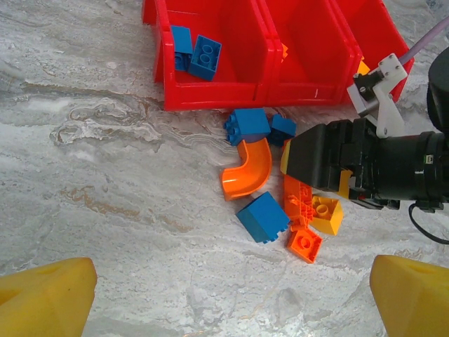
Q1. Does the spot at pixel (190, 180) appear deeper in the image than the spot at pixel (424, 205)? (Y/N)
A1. Y

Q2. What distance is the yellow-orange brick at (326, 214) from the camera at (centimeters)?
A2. about 31 centimetres

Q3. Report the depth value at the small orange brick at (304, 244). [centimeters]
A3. about 30 centimetres

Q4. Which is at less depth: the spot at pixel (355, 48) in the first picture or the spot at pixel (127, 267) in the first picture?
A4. the spot at pixel (127, 267) in the first picture

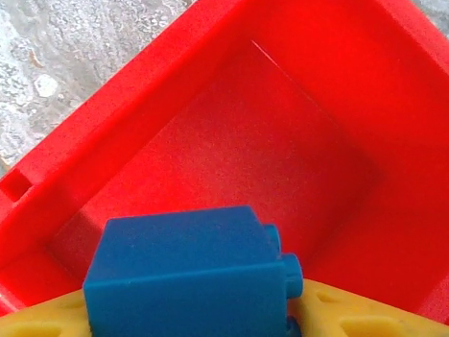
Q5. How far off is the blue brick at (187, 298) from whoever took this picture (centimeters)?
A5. about 7 centimetres

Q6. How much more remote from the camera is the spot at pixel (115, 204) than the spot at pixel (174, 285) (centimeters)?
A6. about 10 centimetres

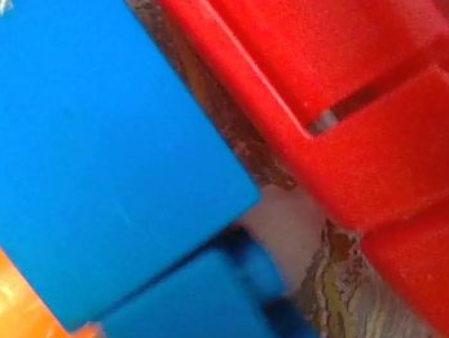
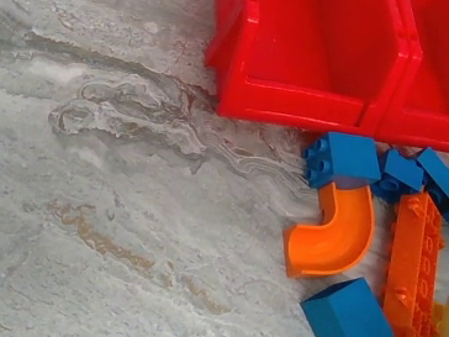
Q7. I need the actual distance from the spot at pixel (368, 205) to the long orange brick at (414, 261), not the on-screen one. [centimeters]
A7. about 5 centimetres

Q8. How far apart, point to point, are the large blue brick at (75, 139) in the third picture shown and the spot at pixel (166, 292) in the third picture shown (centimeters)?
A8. about 2 centimetres

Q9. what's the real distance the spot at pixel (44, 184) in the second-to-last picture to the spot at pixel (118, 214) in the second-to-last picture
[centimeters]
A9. about 1 centimetre

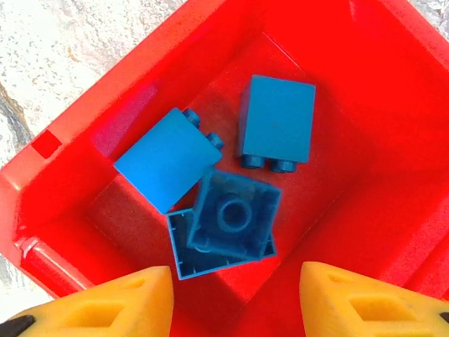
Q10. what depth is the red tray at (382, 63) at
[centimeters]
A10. about 13 centimetres

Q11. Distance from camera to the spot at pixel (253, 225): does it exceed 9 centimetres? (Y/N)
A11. Y

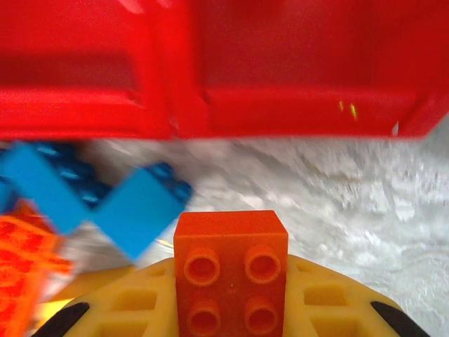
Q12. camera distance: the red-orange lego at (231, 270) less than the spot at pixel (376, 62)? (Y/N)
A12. Y

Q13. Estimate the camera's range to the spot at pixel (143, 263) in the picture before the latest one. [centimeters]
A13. about 17 centimetres

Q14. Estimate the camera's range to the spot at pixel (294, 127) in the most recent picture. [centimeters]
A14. about 13 centimetres

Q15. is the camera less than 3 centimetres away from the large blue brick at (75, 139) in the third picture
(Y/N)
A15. N

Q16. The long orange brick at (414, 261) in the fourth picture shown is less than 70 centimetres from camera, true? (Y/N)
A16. Y

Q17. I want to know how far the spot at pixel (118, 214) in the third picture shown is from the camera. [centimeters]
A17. about 6 centimetres

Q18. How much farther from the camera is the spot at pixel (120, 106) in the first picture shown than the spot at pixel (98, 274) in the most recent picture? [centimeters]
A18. 13 centimetres

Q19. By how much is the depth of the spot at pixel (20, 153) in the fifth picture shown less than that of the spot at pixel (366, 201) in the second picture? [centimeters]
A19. 9 centimetres

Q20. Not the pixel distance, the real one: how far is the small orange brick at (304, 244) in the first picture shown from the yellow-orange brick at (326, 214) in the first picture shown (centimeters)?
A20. about 4 centimetres

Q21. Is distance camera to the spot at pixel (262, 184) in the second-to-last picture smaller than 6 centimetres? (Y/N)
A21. N

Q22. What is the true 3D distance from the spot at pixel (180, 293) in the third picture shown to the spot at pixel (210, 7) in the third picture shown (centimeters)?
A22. about 4 centimetres

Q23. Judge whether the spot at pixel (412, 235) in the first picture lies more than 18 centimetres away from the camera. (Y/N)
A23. Y

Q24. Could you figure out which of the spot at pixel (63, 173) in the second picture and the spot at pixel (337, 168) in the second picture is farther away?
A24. the spot at pixel (337, 168) in the second picture

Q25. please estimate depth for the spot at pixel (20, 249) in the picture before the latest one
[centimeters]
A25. about 13 centimetres

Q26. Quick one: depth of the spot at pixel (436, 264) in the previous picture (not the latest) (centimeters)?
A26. about 11 centimetres

